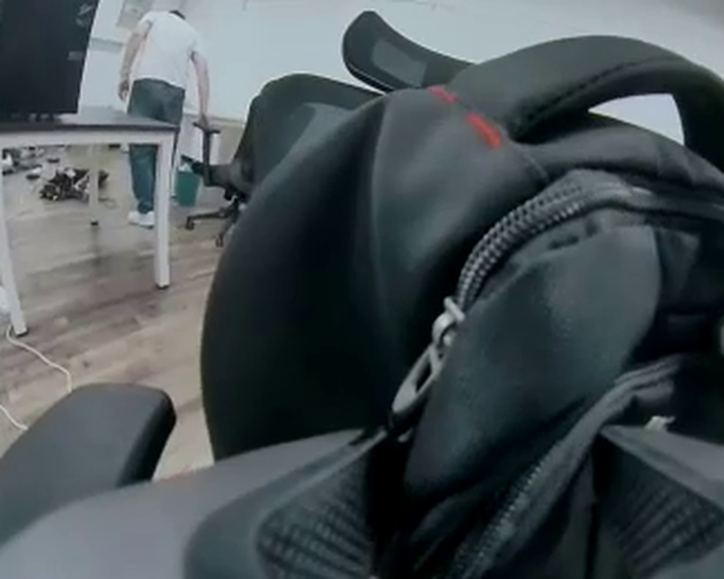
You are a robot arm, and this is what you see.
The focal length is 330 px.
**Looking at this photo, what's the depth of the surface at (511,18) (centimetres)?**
211.0

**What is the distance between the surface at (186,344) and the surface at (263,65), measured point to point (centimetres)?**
348.6

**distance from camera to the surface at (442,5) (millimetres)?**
2403

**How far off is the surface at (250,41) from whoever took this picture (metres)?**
3.657

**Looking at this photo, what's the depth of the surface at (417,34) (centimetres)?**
258.4

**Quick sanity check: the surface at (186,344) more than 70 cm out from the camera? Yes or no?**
yes

